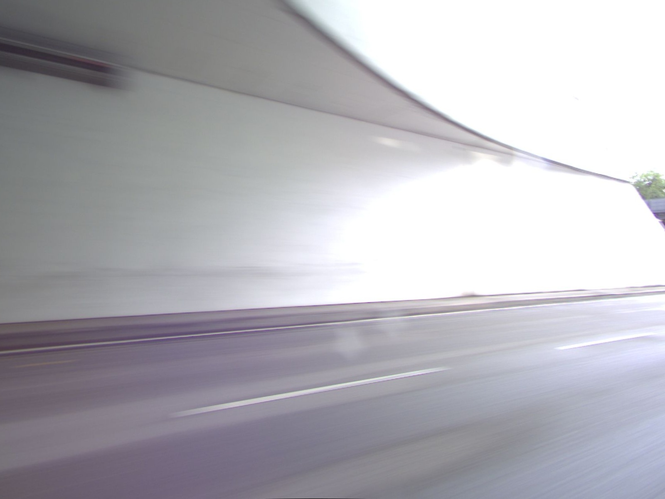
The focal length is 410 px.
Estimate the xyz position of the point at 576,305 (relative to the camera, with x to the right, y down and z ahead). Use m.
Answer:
(6.60, 1.47, 11.34)

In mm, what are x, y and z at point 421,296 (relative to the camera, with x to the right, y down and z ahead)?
(2278, 1174, 10681)

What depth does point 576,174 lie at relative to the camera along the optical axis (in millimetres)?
17558

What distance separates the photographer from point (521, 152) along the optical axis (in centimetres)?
1539

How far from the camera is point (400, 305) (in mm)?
10091

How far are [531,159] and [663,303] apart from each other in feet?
20.5

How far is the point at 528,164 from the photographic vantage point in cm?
1559

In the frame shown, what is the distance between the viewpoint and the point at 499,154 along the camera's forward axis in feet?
48.2

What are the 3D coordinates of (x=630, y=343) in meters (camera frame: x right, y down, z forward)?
(4.78, 1.45, 6.75)

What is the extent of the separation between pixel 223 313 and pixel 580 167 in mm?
16644

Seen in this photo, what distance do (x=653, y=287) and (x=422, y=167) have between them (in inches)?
518

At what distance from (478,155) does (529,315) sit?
21.2ft

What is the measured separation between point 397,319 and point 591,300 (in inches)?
304

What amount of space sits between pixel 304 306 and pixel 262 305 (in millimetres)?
932

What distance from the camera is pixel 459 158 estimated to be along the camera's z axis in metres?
13.5

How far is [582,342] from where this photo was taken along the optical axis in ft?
22.2

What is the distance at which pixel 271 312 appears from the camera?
8.32 metres

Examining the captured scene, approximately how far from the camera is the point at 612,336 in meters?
7.30
